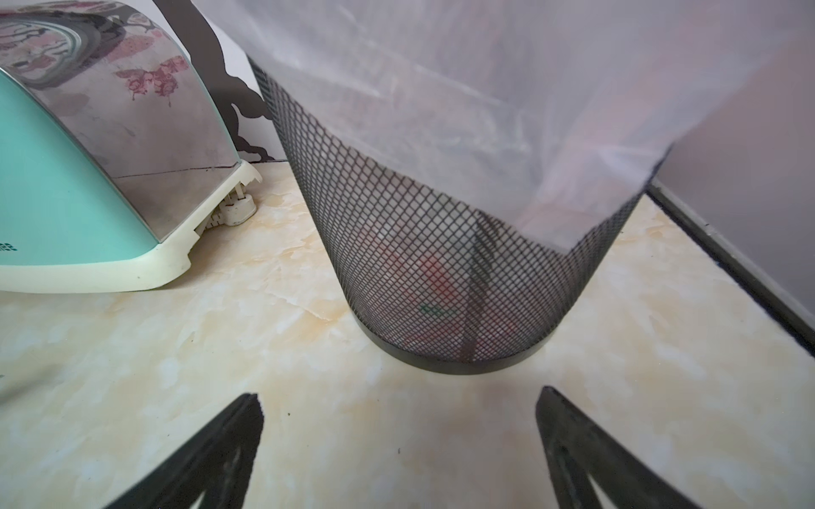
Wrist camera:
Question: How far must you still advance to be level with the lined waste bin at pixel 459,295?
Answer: around 0.05 meters

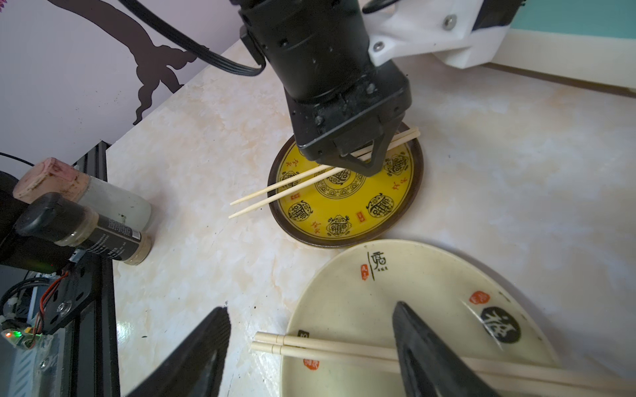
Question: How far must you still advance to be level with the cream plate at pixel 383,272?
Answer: around 0.06 meters

